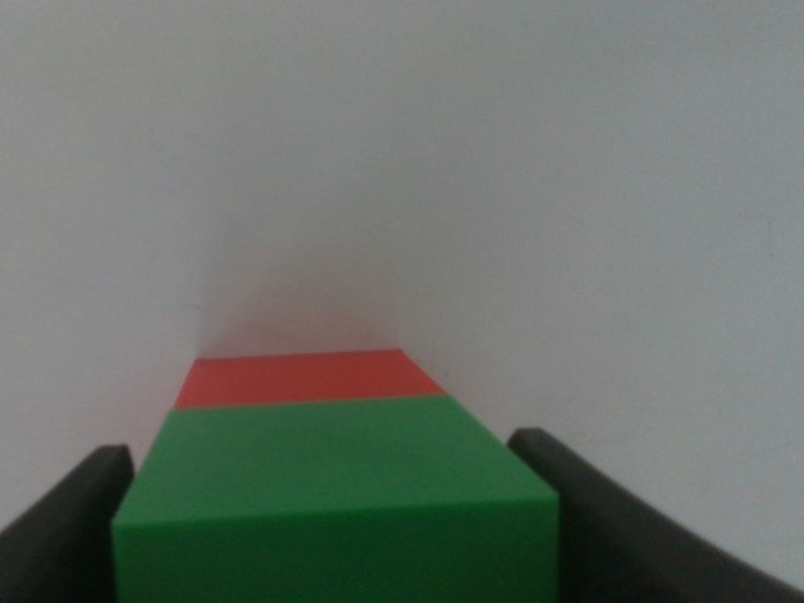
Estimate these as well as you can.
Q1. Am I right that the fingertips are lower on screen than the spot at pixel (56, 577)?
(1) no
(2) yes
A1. 1

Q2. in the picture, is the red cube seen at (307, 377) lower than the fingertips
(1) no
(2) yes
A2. 1

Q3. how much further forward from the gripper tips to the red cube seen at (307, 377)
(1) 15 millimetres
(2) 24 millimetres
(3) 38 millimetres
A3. 3

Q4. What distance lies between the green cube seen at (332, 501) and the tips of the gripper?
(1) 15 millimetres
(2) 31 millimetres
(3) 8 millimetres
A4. 2

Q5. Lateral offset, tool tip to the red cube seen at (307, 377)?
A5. 4 millimetres to the left.

